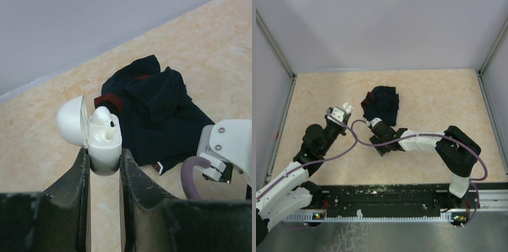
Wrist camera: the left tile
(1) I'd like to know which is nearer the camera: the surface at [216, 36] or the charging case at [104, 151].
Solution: charging case at [104, 151]
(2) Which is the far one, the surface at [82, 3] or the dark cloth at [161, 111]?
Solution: surface at [82, 3]
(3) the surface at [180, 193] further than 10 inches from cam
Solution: yes
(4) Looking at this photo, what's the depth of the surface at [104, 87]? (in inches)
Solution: 19.5
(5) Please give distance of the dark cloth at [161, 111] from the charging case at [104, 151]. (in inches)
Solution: 10.7
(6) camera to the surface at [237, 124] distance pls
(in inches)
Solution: 8.2
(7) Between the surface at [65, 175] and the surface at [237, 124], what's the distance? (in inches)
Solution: 6.7
